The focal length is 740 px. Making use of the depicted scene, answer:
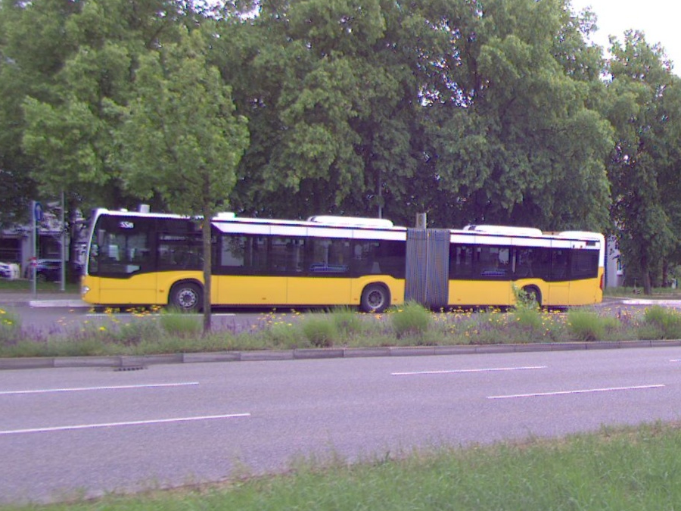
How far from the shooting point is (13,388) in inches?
414

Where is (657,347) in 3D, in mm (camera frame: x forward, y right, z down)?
(15541, 6996, 1977)

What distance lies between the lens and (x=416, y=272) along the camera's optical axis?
84.6ft

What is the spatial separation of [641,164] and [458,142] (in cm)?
2002

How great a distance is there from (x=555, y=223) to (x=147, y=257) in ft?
59.6

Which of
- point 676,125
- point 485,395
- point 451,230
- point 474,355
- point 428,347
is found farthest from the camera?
point 676,125

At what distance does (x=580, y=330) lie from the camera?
17.5 metres

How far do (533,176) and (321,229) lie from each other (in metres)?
9.59

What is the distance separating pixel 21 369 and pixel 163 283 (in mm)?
11005

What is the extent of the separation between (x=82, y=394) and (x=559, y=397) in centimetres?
601

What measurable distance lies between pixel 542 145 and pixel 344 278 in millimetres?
10647

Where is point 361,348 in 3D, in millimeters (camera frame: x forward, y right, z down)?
(15372, 457, 1816)

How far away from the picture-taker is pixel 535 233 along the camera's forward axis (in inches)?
1066

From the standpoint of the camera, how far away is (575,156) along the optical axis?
95.8 feet

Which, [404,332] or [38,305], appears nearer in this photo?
[404,332]

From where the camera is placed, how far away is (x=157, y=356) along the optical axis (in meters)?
14.2

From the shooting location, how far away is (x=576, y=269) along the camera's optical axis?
2782 centimetres

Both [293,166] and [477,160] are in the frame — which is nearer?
[293,166]

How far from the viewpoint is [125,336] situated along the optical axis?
49.1ft

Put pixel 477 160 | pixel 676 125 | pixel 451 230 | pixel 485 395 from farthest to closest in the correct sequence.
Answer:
pixel 676 125 > pixel 477 160 > pixel 451 230 > pixel 485 395

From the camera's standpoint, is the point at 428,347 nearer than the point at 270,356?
No

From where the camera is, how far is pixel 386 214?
3123cm

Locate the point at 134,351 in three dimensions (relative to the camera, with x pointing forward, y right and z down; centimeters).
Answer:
(1413, -352, 164)
